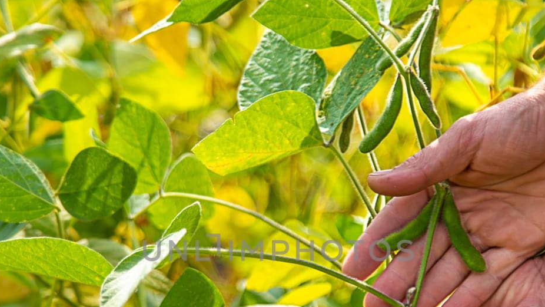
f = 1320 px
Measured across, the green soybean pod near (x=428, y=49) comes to 8 mm.
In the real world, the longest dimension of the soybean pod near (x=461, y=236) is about 49 mm.
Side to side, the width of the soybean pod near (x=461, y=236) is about 10 mm.
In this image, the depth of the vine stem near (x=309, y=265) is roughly 696 mm.
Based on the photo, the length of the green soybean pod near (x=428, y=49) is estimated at 43 mm.
